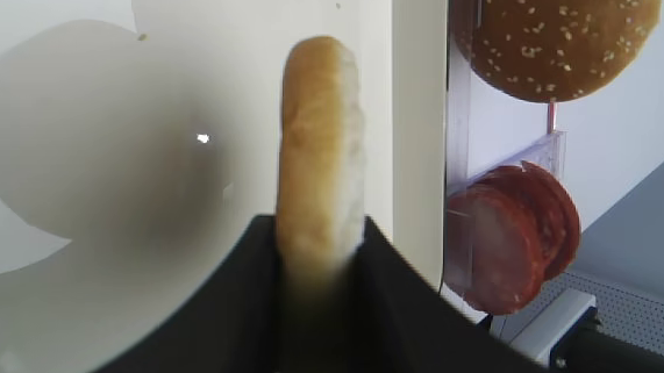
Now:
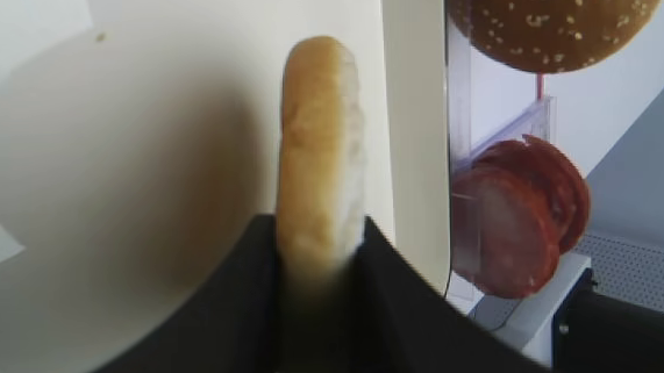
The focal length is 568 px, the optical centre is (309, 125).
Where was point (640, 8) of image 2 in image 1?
[624, 45]
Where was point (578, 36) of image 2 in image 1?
[567, 68]
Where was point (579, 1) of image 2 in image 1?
[569, 36]
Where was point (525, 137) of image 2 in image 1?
[522, 163]
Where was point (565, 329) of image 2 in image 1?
[562, 363]
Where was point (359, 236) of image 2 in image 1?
on the gripper
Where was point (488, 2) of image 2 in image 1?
[488, 33]
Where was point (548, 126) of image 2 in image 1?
[557, 160]
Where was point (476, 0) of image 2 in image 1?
[477, 30]
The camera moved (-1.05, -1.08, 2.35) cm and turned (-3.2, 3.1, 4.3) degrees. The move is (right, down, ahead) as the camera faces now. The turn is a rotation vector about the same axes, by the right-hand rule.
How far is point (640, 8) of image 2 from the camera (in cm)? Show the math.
In image 1: (624, 45)
Lens distortion: small
With the camera's turn undone = (624, 45) rotated by (3.2, -3.1, -4.3) degrees = (580, -7)
Shift in x = 580 - 640 = -60 px
Pixels from centre = 580 - 309 = 271 px
Depth = (focal length * move right - pixels from centre * move ahead) / shift = (568 * (-1.05) - 271 * 2.35) / (-60) = (-596.4 - 636.85) / (-60) = -1233.25 / (-60) = 20.6 cm
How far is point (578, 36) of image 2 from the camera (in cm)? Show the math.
In image 1: (567, 68)
Lens distortion: small
With the camera's turn undone = (567, 68) rotated by (3.2, -3.1, -4.3) degrees = (527, 20)
Shift in x = 527 - 578 = -51 px
Pixels from centre = 527 - 309 = 218 px
Depth = (focal length * move right - pixels from centre * move ahead) / shift = (568 * (-1.05) - 218 * 2.35) / (-51) = (-596.4 - 512.3) / (-51) = -1108.7 / (-51) = 21.7 cm
